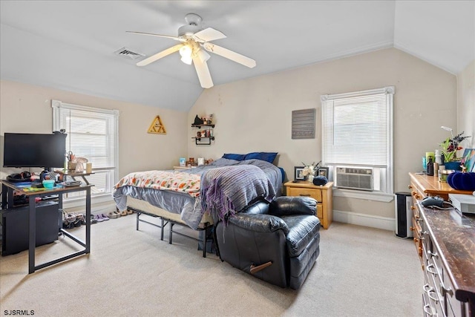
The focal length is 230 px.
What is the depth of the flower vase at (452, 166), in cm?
245.3
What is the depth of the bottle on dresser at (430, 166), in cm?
283.2
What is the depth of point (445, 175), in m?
2.29
